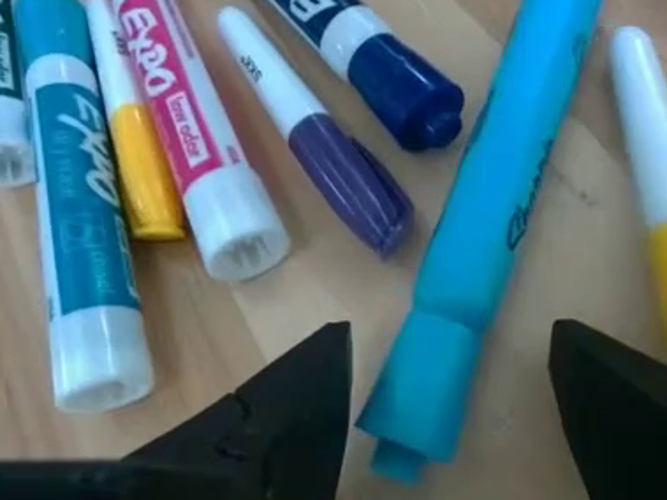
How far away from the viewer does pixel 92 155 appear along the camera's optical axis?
14.2 cm

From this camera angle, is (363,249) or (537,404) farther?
(363,249)

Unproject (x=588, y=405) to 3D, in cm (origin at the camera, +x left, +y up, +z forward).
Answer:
(-4.0, -2.5, 8.5)

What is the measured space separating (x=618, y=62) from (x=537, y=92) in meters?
0.02

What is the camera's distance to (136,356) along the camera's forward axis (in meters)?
0.12

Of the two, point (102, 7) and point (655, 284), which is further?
point (102, 7)

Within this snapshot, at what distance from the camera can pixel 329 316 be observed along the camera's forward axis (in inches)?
4.85

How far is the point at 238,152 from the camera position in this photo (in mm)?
130

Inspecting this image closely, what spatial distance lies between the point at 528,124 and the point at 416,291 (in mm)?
41

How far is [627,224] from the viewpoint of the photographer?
11.2cm

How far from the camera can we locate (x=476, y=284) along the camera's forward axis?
0.337ft

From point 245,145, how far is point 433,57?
53mm

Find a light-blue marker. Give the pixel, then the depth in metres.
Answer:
[498,192], 0.107 metres

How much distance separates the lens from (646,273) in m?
0.11

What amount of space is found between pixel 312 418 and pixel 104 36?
0.426 ft

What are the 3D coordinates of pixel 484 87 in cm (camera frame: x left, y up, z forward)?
(-3.7, 3.9, 13.5)

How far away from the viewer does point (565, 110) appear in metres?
0.12

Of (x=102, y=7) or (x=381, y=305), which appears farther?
(x=102, y=7)
